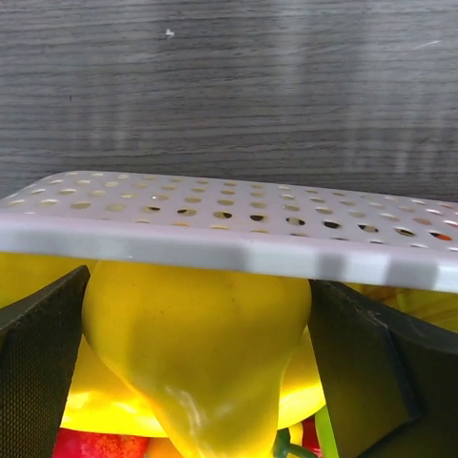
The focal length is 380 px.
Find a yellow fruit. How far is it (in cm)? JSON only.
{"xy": [202, 341], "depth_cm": 10.3}
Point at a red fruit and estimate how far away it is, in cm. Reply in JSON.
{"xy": [72, 444], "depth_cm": 18.6}
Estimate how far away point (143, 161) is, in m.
0.170
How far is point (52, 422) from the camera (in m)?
0.112
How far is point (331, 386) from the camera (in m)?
0.121
